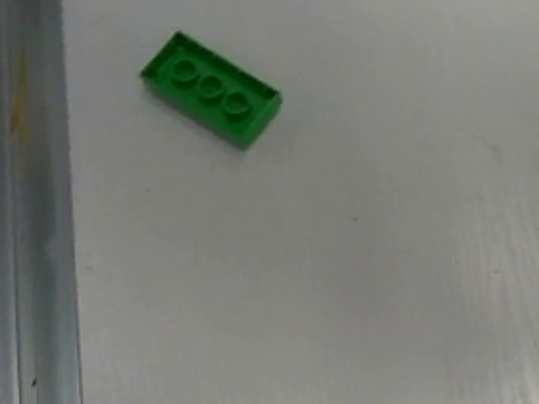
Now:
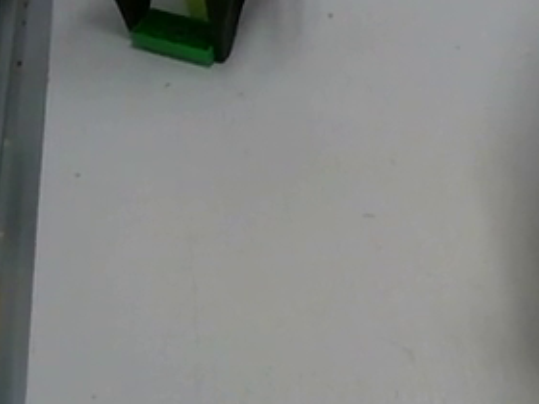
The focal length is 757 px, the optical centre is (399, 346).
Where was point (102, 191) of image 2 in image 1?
out of view
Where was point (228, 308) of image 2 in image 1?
[289, 91]
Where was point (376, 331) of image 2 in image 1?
[457, 123]
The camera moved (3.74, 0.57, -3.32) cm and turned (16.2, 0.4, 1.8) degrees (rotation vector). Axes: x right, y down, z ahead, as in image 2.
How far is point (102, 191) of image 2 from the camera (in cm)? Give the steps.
In image 1: out of view, so can't triangulate
Estimated depth ≈ 47.8 cm
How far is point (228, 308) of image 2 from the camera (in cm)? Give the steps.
In image 1: (289, 91)
Lens distortion: small
Corrected for the turn = (289, 91) rotated by (-16.2, -0.4, -1.8) degrees = (285, 317)
Disparity in x = 285 − 228 = 57 px
Pixels from centre = 285 − 399 = -114 px
Depth = (focal length × move right − pixels from centre × move ahead) / disparity = (757 × 3.74 − (-114) × (-3.32)) / 57 = (2831.18 − 378.48) / 57 = 2452.7 / 57 = 43.0 cm
